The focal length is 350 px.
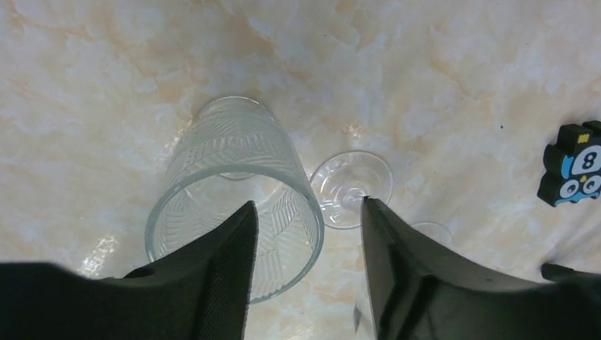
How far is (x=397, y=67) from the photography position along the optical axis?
0.231 m

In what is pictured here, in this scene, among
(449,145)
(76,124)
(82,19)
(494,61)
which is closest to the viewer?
(82,19)

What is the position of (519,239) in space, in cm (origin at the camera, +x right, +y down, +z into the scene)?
(21.1, 6.7, 32.6)

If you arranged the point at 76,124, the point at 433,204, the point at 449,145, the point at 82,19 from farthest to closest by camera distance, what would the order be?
the point at 433,204, the point at 449,145, the point at 76,124, the point at 82,19

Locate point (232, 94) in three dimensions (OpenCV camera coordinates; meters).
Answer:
(-0.043, -0.048, 0.221)

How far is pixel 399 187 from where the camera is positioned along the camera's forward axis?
276 millimetres

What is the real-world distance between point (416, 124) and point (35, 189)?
0.261 meters

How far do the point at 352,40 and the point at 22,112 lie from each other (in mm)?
202

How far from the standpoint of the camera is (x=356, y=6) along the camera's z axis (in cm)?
20.9

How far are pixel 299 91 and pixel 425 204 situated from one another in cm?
14.5

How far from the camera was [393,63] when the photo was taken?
229 millimetres

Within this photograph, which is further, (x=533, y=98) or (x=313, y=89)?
(x=533, y=98)

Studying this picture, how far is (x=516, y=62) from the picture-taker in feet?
0.798

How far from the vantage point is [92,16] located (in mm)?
190

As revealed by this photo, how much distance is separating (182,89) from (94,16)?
58 mm

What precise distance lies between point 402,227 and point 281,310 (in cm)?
23.7

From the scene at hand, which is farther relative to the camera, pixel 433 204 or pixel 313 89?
pixel 433 204

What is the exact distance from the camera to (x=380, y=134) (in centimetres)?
25.1

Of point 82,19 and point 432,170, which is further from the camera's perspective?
point 432,170

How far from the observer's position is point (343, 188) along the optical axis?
26.6cm

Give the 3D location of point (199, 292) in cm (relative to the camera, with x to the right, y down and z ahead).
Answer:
(-2.1, 2.5, 7.3)

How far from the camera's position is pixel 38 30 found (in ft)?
0.621

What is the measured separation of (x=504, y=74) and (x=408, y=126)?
80 millimetres
